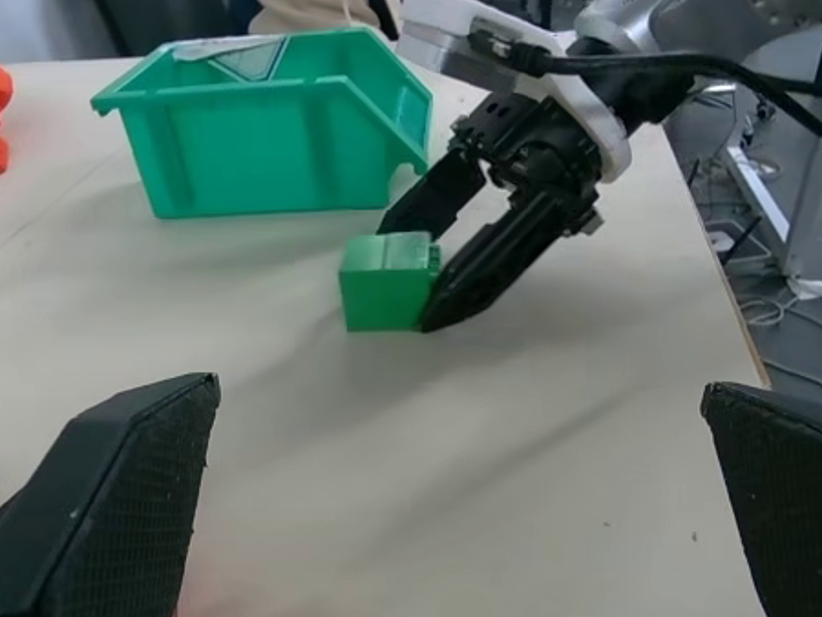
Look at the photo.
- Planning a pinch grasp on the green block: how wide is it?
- around 1.6 inches
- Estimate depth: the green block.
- around 12.1 inches
